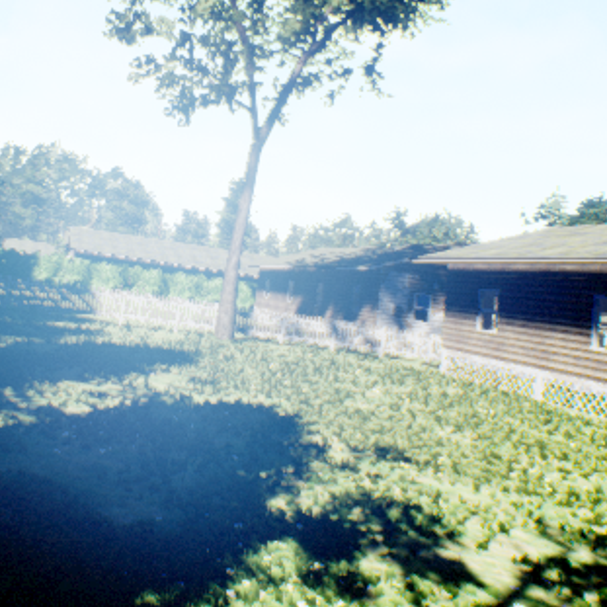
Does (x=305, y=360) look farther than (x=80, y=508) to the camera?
Yes

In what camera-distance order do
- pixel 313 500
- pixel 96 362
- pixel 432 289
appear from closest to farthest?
pixel 313 500
pixel 96 362
pixel 432 289

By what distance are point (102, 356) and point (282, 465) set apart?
807 centimetres

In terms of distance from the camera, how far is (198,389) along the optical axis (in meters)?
13.2

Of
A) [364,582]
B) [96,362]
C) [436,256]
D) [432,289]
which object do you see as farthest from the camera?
[432,289]

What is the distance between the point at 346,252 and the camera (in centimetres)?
4607

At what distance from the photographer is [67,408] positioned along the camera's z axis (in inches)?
371

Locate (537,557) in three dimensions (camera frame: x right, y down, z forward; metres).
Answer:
(2.18, 2.40, 7.29)

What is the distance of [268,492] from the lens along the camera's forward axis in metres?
7.50

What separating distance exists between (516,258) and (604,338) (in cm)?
7347

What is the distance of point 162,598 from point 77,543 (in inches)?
40.1

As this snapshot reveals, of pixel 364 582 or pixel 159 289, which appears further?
pixel 159 289

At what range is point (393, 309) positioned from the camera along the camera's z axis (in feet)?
118

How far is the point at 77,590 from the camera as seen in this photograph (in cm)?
430

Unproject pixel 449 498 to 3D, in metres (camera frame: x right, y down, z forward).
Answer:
(1.72, 2.36, 8.96)

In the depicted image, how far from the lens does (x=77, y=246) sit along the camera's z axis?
5165cm

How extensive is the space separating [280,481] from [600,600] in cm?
309

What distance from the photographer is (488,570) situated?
6.76m

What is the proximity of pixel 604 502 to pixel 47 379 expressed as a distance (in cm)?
858

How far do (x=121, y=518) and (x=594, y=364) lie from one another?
1778 cm

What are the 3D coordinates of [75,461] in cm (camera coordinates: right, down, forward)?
(-260, 177, 708)

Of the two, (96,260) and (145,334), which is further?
(96,260)

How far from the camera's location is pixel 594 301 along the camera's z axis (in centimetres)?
2074
